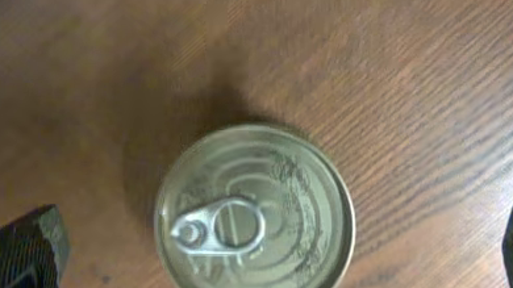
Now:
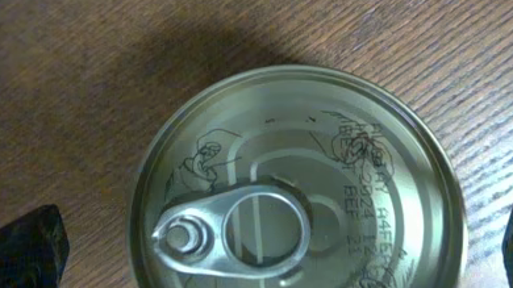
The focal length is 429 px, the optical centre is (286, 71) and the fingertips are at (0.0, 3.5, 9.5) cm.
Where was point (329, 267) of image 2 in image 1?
[278, 244]
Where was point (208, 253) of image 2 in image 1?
[205, 241]
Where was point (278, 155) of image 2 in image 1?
[241, 178]
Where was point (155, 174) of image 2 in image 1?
[170, 195]
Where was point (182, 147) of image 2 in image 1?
[185, 179]
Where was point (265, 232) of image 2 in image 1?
[237, 225]
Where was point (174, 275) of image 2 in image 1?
[186, 256]
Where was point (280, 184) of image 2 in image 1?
[244, 196]
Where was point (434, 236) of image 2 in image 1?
[338, 219]
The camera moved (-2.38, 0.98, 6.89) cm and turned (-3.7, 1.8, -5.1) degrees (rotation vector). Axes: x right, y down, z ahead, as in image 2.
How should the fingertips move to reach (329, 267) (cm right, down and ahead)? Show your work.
Match in image 1: (278, 244)
Lens distortion: small
Corrected for the turn = (278, 244) rotated by (3.7, -1.8, 5.1) degrees = (251, 211)
Shift in x = 251 - 329 = -78 px
Pixels from centre = 251 - 286 = -35 px
Depth = (focal length × move right - pixels from centre × move ahead) / shift = (429 × (-2.38) - (-35) × 6.89) / (-78) = (-1021.02 - (-241.15)) / (-78) = -779.87 / (-78) = 10.0 cm
Right of the camera = (x - centre x) × depth / focal length = (329 - 286) × 10.0 / 429 = 1.0 cm
Down from the camera = (y - centre y) × depth / focal length = (267 - 71) × 10.0 / 429 = 4.6 cm
Offset = (right, down, depth) - fingertips = (1.0, 4.6, 10.0) - (0.0, 3.5, 9.5) = (1.0, 1.1, 0.5) cm
Between the fingers? maybe
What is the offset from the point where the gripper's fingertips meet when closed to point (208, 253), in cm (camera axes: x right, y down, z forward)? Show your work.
Match in image 1: (205, 241)
Lens distortion: small
Corrected for the turn = (205, 241) rotated by (3.7, -1.8, 5.1) degrees = (180, 203)
Shift in y = 203 - 253 = -50 px
Pixels from centre = 203 - 71 = 132 px
Depth = (focal length × move down - pixels from centre × move ahead) / shift = (429 × 0.98 - 132 × 6.89) / (-50) = (420.42 - 909.48) / (-50) = -489.06 / (-50) = 9.8 cm
Right of the camera = (x - centre x) × depth / focal length = (208 - 286) × 9.8 / 429 = -1.8 cm
Down from the camera = (y - centre y) × depth / focal length = (253 - 71) × 9.8 / 429 = 4.2 cm
Offset = (right, down, depth) - fingertips = (-1.8, 4.2, 9.8) - (0.0, 3.5, 9.5) = (-1.8, 0.7, 0.3) cm
Between the fingers? yes
